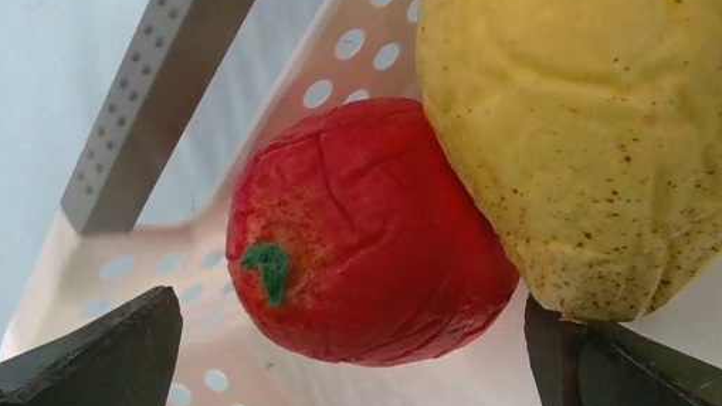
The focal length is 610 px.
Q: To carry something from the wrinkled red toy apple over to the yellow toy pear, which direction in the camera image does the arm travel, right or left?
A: Right
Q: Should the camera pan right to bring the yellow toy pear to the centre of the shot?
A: Yes
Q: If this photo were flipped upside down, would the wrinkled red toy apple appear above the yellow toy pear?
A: Yes
